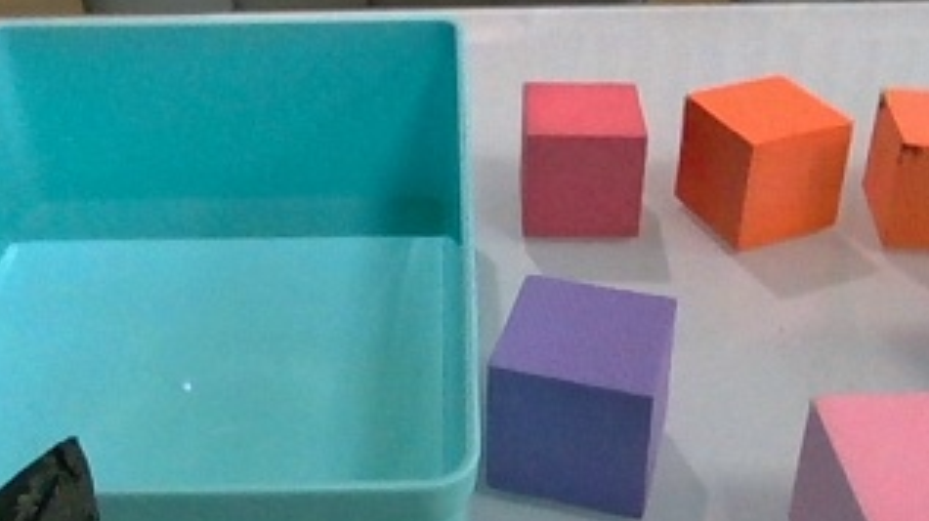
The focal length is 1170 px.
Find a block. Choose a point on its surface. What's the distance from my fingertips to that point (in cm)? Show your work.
Where the fingertips would meet: at (535, 430), depth ≈ 10.2 cm
Block: at (581, 358), depth ≈ 40.6 cm
Forward = object depth − fingertip depth = 40.6 − 10.2 = 30.4 cm
Right of the fingertips ≈ 4.3 cm
Down from the fingertips ≈ 3.9 cm
Distance = √(forward² + right² + down²) = √(30.4² + 4.3² + 3.9²) = 30.9 cm
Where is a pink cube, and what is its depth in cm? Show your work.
Pixel: (587, 136)
Edges: (584, 83), (584, 235)
Size in pixels = 235 − 83 = 152 px
Real size ≈ 7.7 cm
Distance = focal length × real size / size in pixels = 1170 × 7.7 / 152 = 59.3 cm
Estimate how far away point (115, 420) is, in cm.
47.9
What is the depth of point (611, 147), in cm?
56.1
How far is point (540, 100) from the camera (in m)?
0.587
